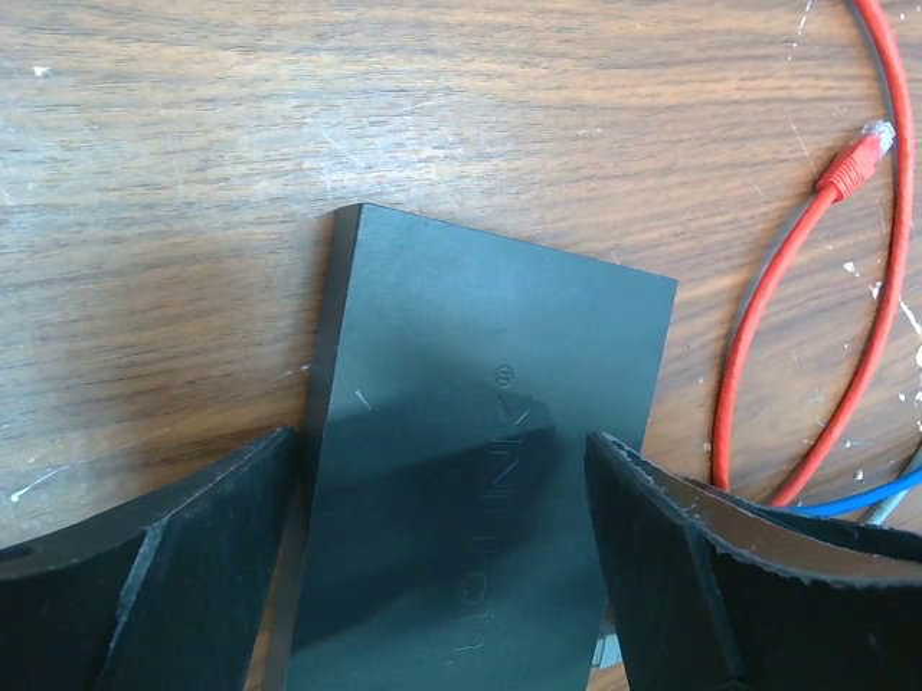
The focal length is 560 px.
Compared with the jaws, the switch located at <477, 375> is off to the right.
Projected onto the approach axis, the distance from the fingertips to the switch located at <477, 375> comes to 0.8 centimeters.
